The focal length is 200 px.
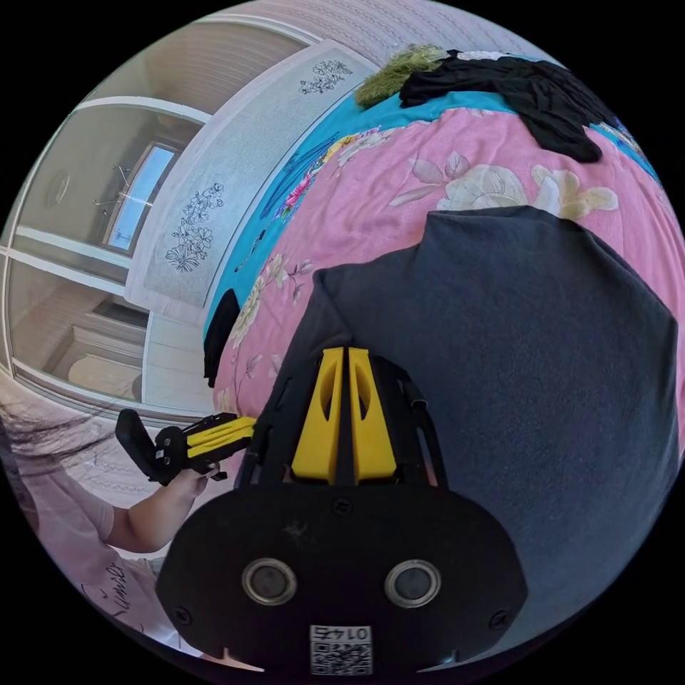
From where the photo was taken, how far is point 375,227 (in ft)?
0.61

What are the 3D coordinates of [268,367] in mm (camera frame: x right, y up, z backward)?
(-106, -25, -274)

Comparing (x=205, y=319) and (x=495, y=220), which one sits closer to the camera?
(x=495, y=220)

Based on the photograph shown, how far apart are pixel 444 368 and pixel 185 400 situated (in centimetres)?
164.3

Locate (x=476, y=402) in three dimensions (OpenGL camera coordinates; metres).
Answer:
(0.078, -0.031, -0.100)

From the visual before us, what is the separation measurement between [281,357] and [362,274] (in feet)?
0.48

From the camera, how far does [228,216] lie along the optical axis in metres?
0.68

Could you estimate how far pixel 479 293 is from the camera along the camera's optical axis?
0.11 metres

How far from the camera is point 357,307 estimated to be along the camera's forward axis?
17.4cm

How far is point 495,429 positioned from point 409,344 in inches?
3.12

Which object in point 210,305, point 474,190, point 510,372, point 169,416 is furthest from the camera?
point 169,416

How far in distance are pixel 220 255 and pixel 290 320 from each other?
30.66 inches

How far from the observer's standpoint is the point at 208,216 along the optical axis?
2.075 feet

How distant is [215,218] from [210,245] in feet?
0.40

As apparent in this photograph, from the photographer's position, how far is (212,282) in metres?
0.79

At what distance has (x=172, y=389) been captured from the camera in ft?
3.52

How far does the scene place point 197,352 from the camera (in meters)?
1.05

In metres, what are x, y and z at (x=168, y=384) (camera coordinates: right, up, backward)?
(-1.187, -0.241, -1.040)

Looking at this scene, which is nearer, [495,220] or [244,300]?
[495,220]

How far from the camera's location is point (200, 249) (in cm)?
68.5

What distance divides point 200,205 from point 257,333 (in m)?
0.78

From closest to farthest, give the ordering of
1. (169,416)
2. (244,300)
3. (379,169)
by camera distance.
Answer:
(379,169), (244,300), (169,416)

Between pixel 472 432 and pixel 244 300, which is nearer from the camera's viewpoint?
pixel 472 432
